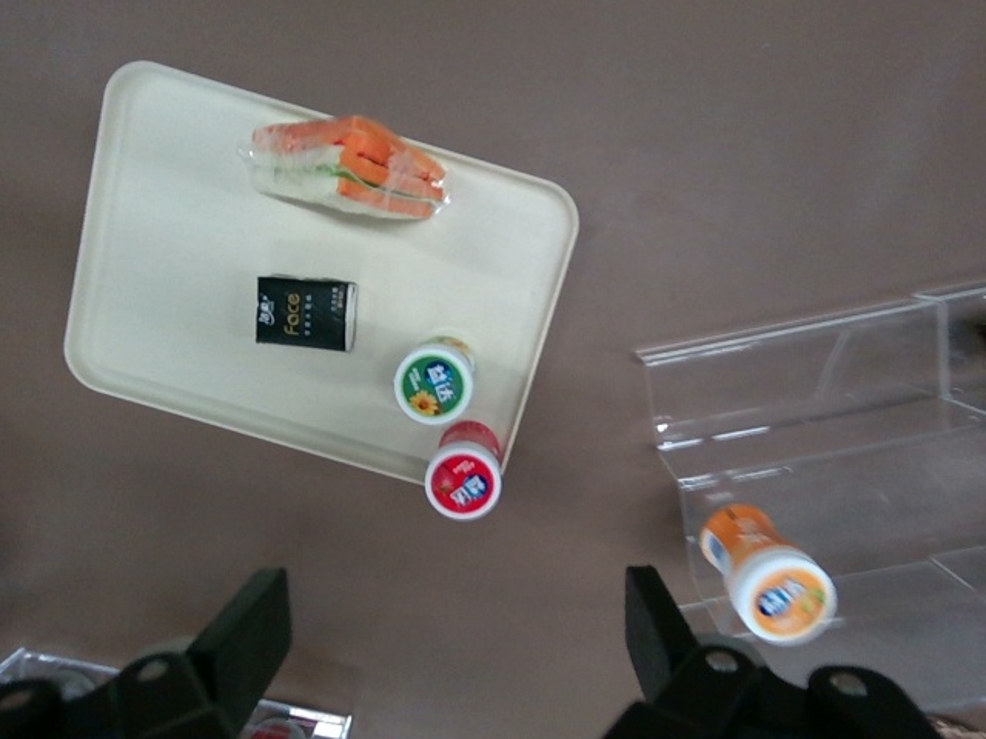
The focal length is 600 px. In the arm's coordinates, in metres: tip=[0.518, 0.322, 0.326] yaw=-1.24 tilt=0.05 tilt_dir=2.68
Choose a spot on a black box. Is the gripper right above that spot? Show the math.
Black box: at (307, 311)
Going straight down, the gripper lands at: (504, 367)
Error right in the image ≈ -0.151 m
Error up in the image ≈ 0.051 m
Image right, in the arm's axes = (cos(yaw), sin(yaw)) = (cos(-1.24), sin(-1.24)) = (0.325, -0.946)
Image up, in the arm's axes = (-sin(yaw), cos(yaw)) = (0.946, 0.325)
Move = error right × image right + error up × image up = -0.151 × (0.325, -0.946) + 0.051 × (0.946, 0.325) = (-0.001, 0.159) m
Goal = tip + move = (0.518, 0.322) + (-0.001, 0.159) = (0.517, 0.481) m
Length of the move = √((-0.001)² + 0.159²) = 0.159 m
Lined up (within 0.02 m)? 0.159 ≥ 0.02, so no
